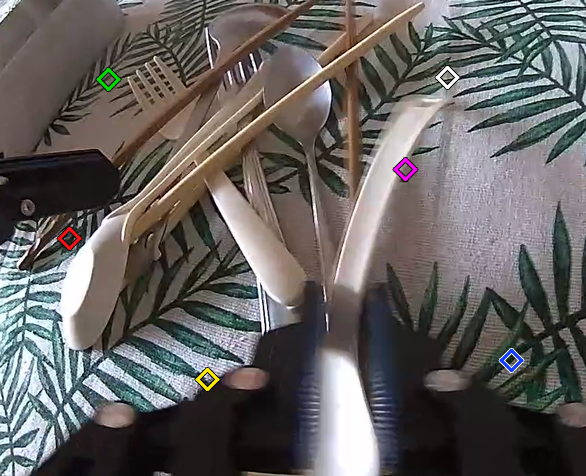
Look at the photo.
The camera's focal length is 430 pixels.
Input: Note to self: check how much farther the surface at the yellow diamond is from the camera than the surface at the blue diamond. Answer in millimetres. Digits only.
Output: 28
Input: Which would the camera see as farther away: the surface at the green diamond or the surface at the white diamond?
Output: surface at the green diamond
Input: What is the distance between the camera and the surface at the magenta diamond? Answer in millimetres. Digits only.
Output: 152
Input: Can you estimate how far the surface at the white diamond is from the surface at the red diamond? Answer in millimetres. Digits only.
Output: 194
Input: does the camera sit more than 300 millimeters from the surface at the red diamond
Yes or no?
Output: no
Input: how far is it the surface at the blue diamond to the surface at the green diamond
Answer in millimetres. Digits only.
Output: 272
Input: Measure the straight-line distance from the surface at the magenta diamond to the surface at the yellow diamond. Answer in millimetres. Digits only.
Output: 103
